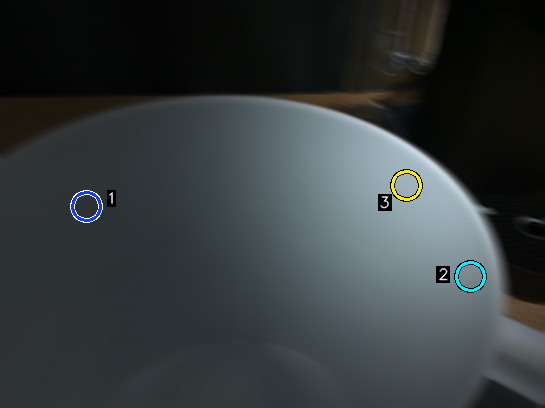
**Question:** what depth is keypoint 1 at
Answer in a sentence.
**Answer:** The camera is 94 mm from keypoint 1.

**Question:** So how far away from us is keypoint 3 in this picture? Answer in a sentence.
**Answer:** I'd estimate 86 mm.

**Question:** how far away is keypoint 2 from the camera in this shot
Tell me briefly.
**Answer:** Close to 73 mm.

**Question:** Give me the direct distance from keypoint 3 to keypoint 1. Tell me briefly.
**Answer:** approx 56 mm

